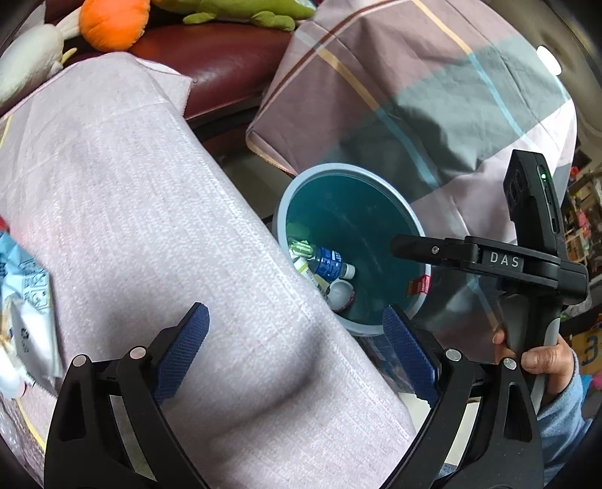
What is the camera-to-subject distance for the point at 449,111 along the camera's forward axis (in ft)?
0.772

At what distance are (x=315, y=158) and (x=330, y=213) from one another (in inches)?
4.02

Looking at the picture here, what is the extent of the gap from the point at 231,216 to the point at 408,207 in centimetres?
27.8

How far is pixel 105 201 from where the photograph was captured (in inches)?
5.06

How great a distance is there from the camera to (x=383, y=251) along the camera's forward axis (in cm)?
38.9

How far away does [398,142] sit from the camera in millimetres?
304

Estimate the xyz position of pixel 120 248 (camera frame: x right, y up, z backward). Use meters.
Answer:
(-0.117, -0.003, -0.123)

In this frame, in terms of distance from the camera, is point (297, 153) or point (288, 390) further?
point (297, 153)

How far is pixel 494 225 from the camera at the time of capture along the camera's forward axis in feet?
0.821

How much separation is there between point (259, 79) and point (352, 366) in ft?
1.871

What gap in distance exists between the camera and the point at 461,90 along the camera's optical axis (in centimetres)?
21.6

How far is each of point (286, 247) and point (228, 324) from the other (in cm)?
11.8

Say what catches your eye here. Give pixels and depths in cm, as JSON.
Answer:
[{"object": "cloth-covered table", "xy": [132, 211], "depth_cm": 13.5}]

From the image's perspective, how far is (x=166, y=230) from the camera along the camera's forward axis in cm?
14.0

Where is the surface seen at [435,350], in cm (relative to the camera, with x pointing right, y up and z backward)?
(5.3, -4.0, -7.0)

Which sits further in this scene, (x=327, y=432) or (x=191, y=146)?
(x=191, y=146)

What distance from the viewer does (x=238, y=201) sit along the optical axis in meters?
0.171

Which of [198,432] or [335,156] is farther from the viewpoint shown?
[335,156]
